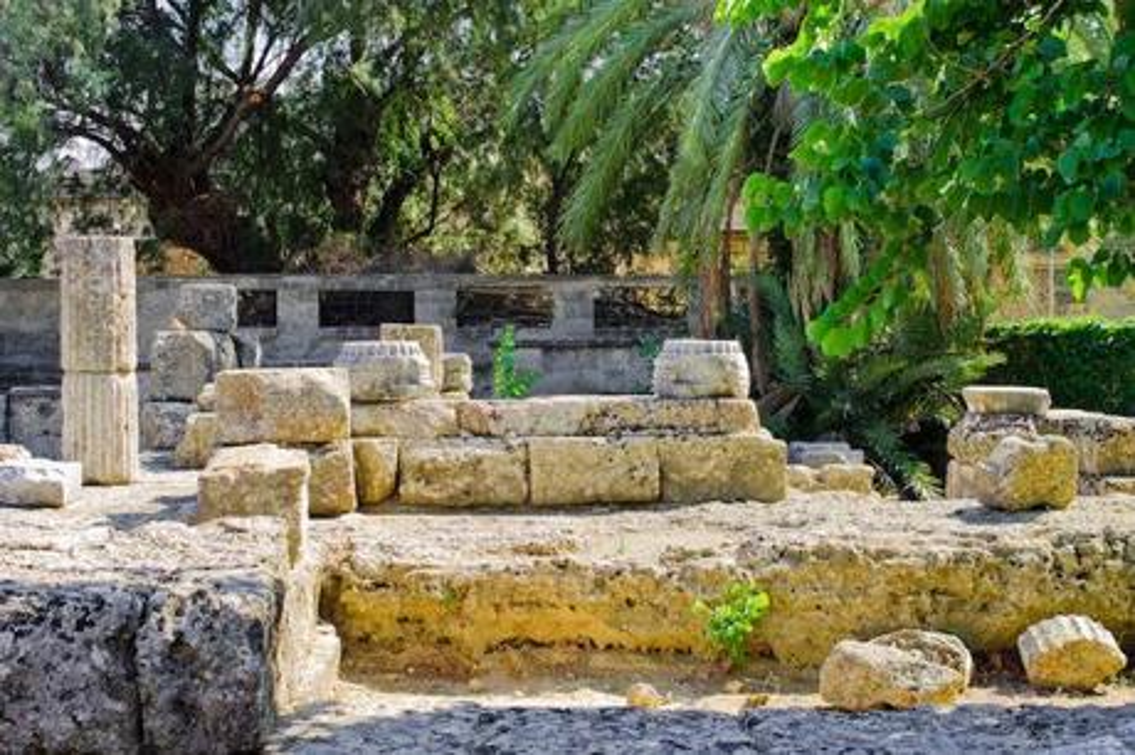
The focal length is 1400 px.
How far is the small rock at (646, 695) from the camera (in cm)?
650.0
